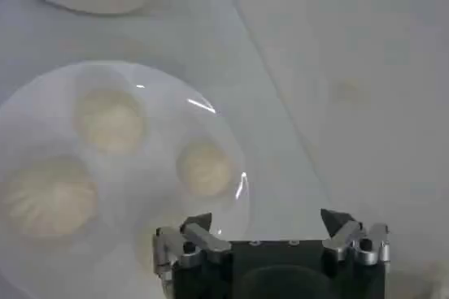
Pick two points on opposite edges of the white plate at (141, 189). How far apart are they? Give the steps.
Real size ≈ 25.9 cm
Edge pixels: (121, 62), (121, 266)
Size in the image = 266 - 62 = 204 px
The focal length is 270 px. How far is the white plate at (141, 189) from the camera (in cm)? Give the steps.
Depth = focal length * real size / size in the image = 270 * 25.9 / 204 = 34.3 cm
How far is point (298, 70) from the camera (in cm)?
57.7
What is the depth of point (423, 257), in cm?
51.0
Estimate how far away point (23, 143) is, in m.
0.265
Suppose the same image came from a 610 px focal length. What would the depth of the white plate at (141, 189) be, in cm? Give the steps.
Depth = focal length * real size / size in the image = 610 * 25.9 / 204 = 77.4 cm
